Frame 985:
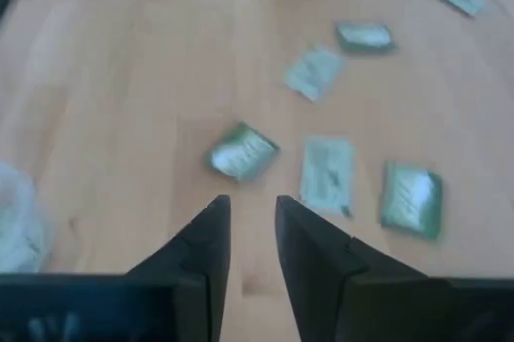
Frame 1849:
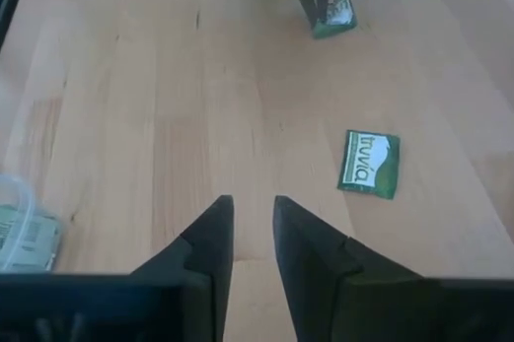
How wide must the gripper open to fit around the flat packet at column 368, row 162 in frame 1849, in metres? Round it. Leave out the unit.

0.04

